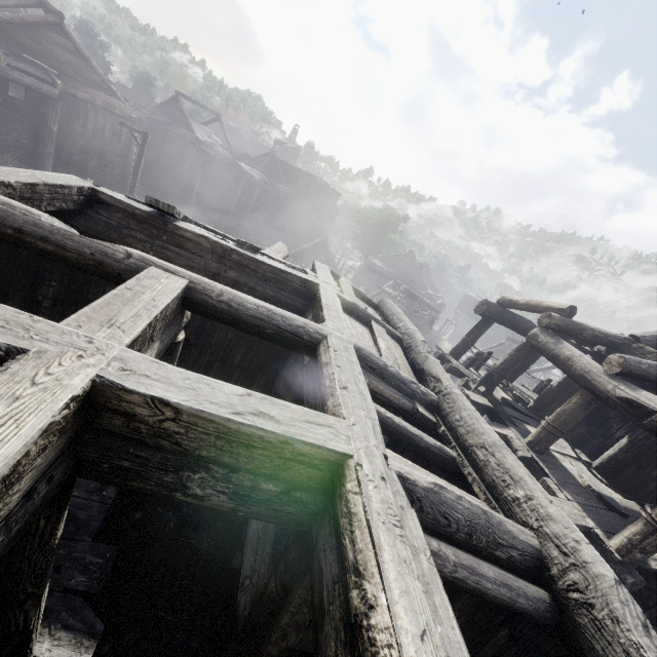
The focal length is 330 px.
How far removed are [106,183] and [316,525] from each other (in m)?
28.5

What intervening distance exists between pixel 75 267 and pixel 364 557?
396 centimetres

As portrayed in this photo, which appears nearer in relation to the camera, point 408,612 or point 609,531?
point 408,612

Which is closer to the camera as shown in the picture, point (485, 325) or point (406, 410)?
point (406, 410)

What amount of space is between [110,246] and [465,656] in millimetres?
4346

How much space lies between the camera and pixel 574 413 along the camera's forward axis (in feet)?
22.1

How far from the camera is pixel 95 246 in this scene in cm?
350

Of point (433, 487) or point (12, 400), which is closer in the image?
point (12, 400)

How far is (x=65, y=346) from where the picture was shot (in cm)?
201

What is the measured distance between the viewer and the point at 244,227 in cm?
3828

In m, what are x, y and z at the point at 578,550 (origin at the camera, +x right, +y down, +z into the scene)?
(2.13, 1.89, 2.79)

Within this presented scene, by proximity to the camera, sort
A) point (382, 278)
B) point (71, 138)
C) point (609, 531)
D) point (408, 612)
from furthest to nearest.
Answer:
1. point (382, 278)
2. point (71, 138)
3. point (609, 531)
4. point (408, 612)

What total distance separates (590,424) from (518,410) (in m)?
1.62

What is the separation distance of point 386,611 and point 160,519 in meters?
4.70

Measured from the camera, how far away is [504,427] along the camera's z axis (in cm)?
773

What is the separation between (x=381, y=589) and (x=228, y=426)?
1231 millimetres

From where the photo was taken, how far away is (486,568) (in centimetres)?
249

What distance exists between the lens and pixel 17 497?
61.1 inches

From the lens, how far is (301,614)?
9.31 ft

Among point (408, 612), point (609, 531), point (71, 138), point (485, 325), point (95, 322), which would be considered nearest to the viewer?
point (408, 612)

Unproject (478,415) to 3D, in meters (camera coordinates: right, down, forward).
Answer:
(2.06, 1.19, 4.51)

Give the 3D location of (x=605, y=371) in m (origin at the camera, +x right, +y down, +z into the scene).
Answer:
(5.50, 0.85, 6.53)

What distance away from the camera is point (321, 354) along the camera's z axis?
3.91 meters
